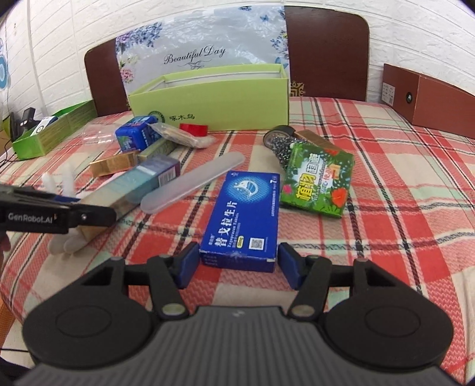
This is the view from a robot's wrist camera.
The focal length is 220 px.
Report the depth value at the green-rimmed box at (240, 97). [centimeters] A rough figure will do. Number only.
32
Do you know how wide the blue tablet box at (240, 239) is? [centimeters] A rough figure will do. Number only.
5
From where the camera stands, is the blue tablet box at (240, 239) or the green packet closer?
blue tablet box
